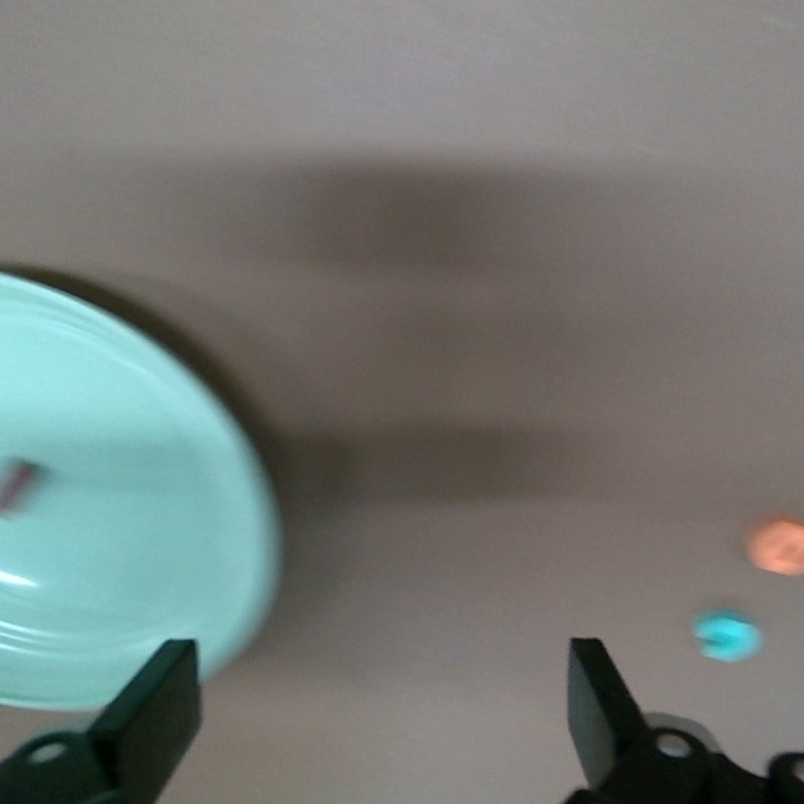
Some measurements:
Find: distance between gripper tips and the round shallow pale sage-green plate at column 138, row 555.
=> 156 millimetres
